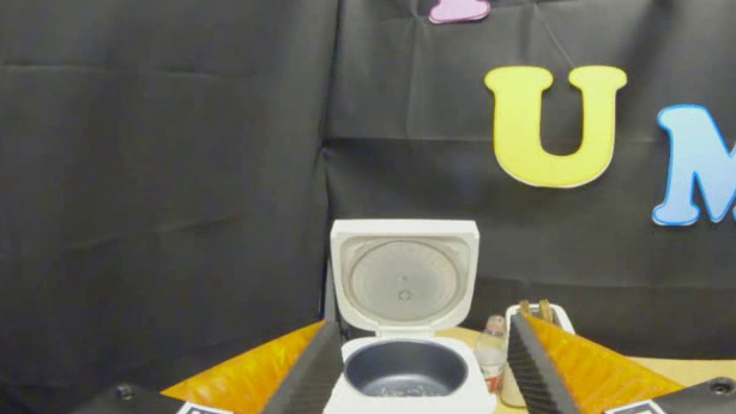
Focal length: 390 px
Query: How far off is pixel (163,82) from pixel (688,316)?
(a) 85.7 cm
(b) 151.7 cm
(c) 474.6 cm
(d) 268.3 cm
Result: b
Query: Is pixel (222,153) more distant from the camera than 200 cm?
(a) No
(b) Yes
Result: a
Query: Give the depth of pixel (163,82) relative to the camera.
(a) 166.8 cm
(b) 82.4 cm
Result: b
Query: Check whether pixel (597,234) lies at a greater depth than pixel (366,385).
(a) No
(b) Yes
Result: b
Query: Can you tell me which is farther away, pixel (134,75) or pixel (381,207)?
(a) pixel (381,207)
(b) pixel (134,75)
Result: a
